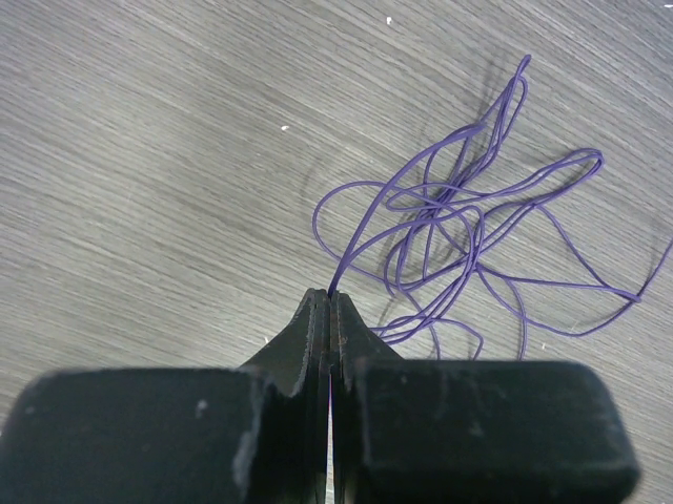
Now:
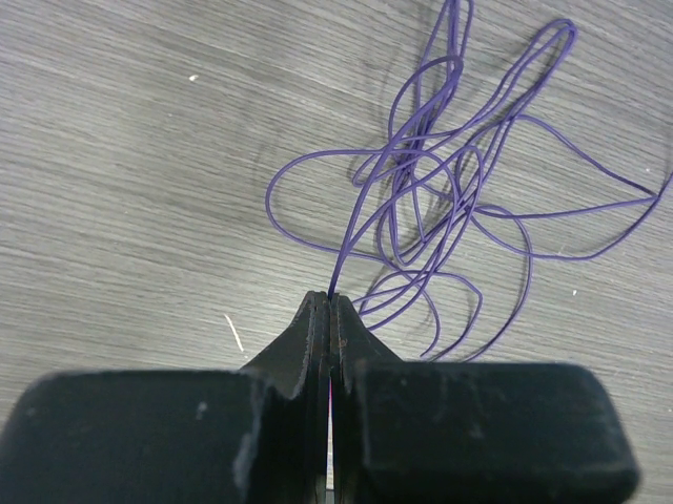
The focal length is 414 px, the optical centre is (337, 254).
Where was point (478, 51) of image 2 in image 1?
[523, 144]
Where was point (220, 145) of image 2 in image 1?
[294, 186]
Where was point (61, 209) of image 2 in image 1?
[146, 218]
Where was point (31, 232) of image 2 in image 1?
[114, 234]
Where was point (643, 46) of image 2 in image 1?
[659, 161]
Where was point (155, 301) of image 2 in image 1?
[205, 314]
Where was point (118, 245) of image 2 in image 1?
[186, 257]
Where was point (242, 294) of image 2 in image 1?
[284, 320]
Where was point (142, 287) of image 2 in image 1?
[197, 299]
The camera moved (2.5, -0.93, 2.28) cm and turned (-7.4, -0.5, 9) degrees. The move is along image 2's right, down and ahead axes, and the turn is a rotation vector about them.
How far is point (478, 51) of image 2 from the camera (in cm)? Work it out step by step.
Match in image 1: (523, 144)
Lens distortion: small
With the camera's turn undone = (523, 144) rotated by (7.4, 0.5, -9) degrees = (512, 54)
Disparity in x = 512 - 478 = 34 px
Pixels from centre = 512 - 337 = 175 px
Depth = (focal length * move right - pixels from centre * move ahead) / disparity = (414 * 2.5 - 175 * 2.28) / 34 = (1035 - 399) / 34 = 636 / 34 = 18.7 cm
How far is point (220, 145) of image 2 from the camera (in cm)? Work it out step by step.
Match in image 1: (294, 186)
Lens distortion: small
With the camera's turn undone = (294, 186) rotated by (7.4, 0.5, -9) degrees = (282, 138)
Disparity in x = 282 - 220 = 62 px
Pixels from centre = 282 - 337 = -55 px
Depth = (focal length * move right - pixels from centre * move ahead) / disparity = (414 * 2.5 - (-55) * 2.28) / 62 = (1035 - (-125.4)) / 62 = 1160.4 / 62 = 18.7 cm
